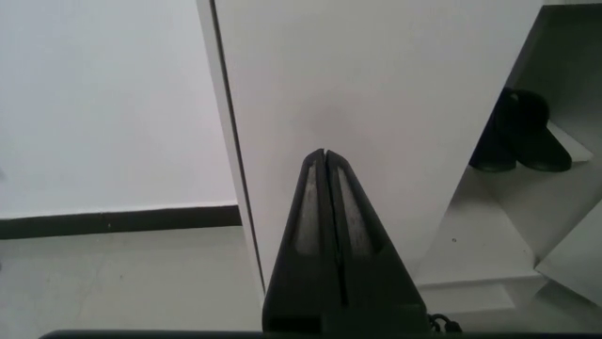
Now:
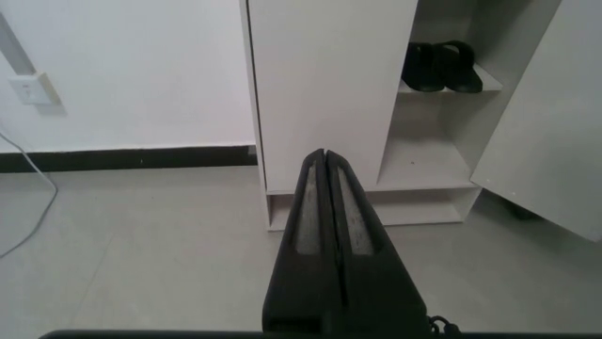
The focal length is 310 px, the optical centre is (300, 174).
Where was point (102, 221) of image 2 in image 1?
[52, 316]
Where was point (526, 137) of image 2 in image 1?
out of view
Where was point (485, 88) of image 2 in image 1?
[572, 162]
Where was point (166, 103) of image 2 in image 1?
[132, 161]
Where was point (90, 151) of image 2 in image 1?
[42, 216]
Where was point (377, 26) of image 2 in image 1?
[438, 103]
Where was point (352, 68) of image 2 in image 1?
[391, 160]
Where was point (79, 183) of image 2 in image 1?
[29, 255]
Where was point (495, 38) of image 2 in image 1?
[581, 85]
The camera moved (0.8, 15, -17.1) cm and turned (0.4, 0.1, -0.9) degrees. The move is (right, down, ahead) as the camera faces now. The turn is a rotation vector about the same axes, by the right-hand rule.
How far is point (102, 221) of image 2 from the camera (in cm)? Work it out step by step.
Match in image 1: (52, 316)
Lens distortion: small
Corrected for the turn = (52, 316) rotated by (-0.4, -0.1, 0.9) degrees = (48, 315)
Parallax in y = 315 - 221 = 94 px
Pixels from centre = 315 - 174 = 141 px
Depth = (focal length * move down - pixels from centre * move ahead) / parallax = (310 * 15 - 141 * (-17.1)) / 94 = (4650 - (-2411.1)) / 94 = 7061.1 / 94 = 75.1 cm
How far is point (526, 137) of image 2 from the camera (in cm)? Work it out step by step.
Match in image 1: out of view, so can't triangulate
Depth ~ 54.3 cm
